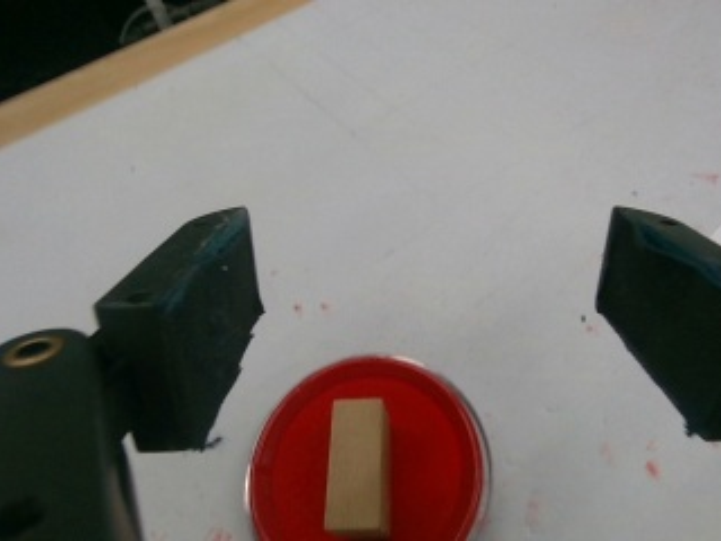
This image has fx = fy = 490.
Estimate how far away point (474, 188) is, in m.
0.242
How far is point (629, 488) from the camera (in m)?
0.159
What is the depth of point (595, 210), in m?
0.226
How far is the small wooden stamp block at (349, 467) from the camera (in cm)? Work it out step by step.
Real size ≈ 1.7 cm
Endpoints: (327, 467), (388, 467)
Size in pixels = 388 - 327 = 61 px
Distance from the camera = focal length × real size / size in pixels = 490 × 1.7 / 61 = 13.7 cm
